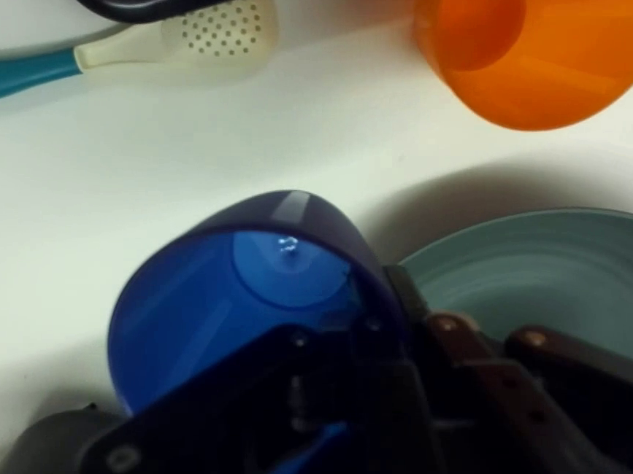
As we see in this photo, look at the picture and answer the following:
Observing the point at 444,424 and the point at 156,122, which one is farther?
the point at 156,122

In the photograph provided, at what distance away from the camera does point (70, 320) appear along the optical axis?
29.4cm

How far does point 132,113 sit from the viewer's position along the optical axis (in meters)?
0.254

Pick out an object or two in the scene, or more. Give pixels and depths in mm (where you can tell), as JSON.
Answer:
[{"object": "dark blue cup", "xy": [239, 284]}, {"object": "gray-green plate", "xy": [581, 284], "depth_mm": 304}]

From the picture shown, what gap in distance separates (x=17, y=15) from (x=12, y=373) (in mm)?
199

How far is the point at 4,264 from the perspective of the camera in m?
0.279

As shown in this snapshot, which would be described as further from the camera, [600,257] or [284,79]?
[600,257]

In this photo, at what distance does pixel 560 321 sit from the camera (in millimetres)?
314

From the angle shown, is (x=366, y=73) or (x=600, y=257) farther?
(x=600, y=257)

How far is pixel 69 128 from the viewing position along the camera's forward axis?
0.254 meters

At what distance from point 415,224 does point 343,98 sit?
3.04 inches

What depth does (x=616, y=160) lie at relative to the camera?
11.16 inches

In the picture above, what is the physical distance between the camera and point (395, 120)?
0.874ft

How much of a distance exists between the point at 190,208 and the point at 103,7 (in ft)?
0.338

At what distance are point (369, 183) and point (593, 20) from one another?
4.58 inches

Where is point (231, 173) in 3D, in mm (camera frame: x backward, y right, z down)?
(-270, -44, -33)

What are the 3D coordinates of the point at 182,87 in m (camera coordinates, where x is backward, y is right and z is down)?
(-0.251, -0.064, -0.071)

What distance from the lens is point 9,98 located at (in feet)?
0.809
